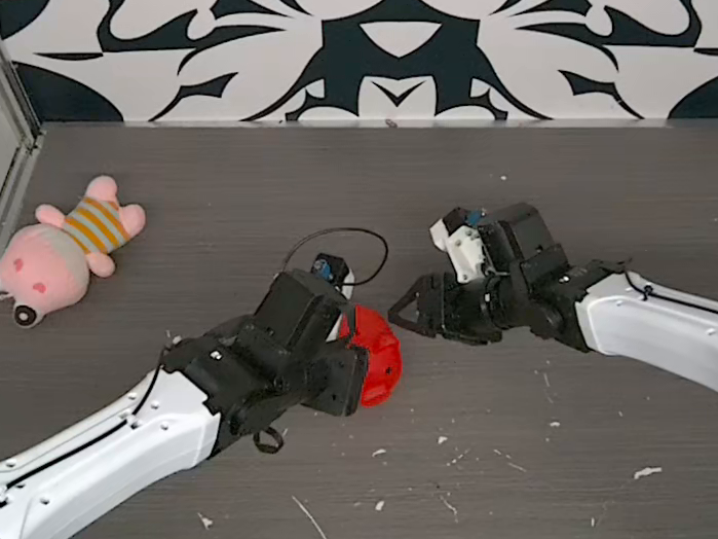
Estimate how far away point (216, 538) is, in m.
0.843
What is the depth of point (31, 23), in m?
1.127
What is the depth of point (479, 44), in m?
1.164
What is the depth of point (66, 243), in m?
1.004
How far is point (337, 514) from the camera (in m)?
0.855
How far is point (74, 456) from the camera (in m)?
0.491
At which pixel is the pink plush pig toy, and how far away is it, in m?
(50, 262), 0.977 m
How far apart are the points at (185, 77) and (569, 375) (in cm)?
71.3
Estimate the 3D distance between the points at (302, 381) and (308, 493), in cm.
25.0
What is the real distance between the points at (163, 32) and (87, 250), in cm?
34.2
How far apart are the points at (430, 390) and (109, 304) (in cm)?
43.1
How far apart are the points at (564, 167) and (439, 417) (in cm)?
49.0
